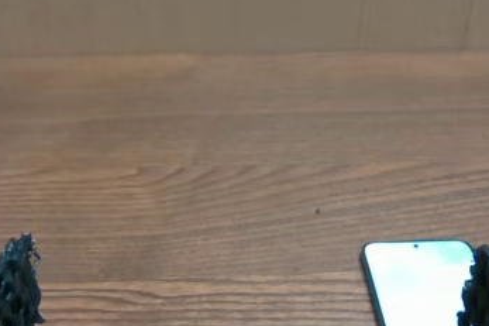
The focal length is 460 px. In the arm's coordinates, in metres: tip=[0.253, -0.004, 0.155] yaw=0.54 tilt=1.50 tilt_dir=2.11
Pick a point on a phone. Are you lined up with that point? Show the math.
Phone: pixel (417, 271)
Going straight down, the gripper lands: below the image
Error right in the image ≈ 0.106 m
Error up in the image ≈ 0.137 m
Image right, in the arm's axes = (cos(yaw), sin(yaw)) = (cos(0.54), sin(0.54)) = (0.858, 0.514)
Image up, in the arm's axes = (-sin(yaw), cos(yaw)) = (-0.514, 0.858)
Move = error right * image right + error up * image up = 0.106 * (0.858, 0.514) + 0.137 * (-0.514, 0.858) = (0.021, 0.172) m
Target = tip + move = (0.253, -0.004) + (0.021, 0.172) = (0.274, 0.168) m
Distance to move = sqrt(0.021^2 + 0.172^2) = 0.173 m
Lined up (within 0.02 m)? 0.173 >= 0.02, so no
